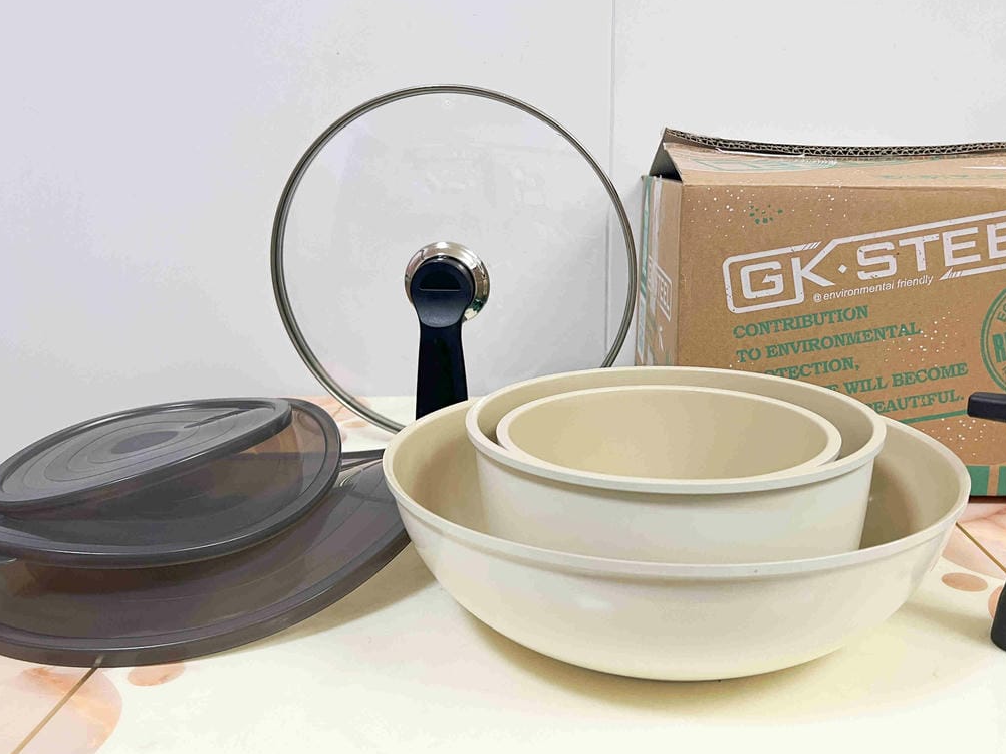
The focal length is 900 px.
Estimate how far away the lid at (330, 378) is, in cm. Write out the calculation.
Edge pixels: (269, 257), (637, 257)
Actual size ≈ 26.9 cm
Size in the image = 637 - 269 = 368 px
Distance = focal length × actual size / size in the image = 900 × 26.9 / 368 = 65.8 cm
